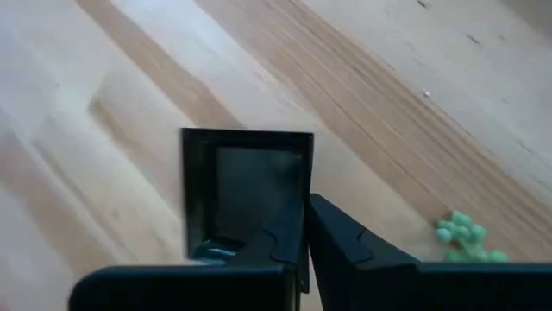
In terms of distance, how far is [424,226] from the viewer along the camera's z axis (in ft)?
0.376

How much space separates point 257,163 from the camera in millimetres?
129

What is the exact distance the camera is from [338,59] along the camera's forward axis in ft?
0.381

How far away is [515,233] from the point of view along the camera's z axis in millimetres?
105

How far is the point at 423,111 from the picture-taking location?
0.109 m

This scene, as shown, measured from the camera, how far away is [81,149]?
16.2 centimetres

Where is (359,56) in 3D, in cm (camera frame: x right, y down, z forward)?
(3.2, -4.0, 11.4)

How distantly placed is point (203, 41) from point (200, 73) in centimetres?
1.5

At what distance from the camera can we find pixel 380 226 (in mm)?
120

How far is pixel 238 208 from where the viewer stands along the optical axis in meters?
0.136

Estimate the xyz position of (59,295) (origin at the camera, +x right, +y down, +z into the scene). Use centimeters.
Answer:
(-14.7, 9.3, 18.3)

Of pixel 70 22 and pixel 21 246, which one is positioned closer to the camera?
pixel 70 22

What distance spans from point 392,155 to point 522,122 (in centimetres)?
4.6

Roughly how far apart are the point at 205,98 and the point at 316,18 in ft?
0.204

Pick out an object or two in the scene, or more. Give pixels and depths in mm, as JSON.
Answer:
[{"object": "square black mini plate", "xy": [246, 190], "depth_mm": 133}]

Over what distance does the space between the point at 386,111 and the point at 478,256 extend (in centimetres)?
6.7

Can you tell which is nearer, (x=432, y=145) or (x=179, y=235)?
(x=432, y=145)

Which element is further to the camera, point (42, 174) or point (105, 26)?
point (42, 174)
